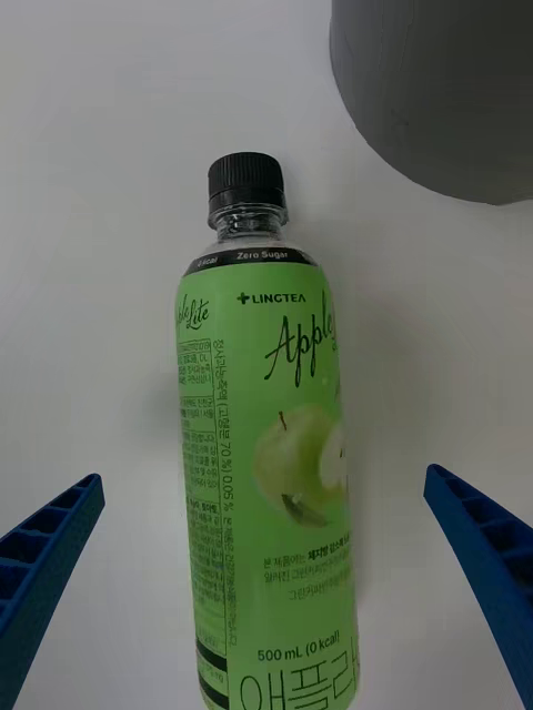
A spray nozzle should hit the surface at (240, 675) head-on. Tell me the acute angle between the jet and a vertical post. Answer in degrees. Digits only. 21
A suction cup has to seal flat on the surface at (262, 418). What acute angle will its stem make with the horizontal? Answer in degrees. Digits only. 87
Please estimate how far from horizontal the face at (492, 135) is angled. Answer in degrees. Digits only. 88
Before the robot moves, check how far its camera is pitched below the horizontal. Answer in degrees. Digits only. 88
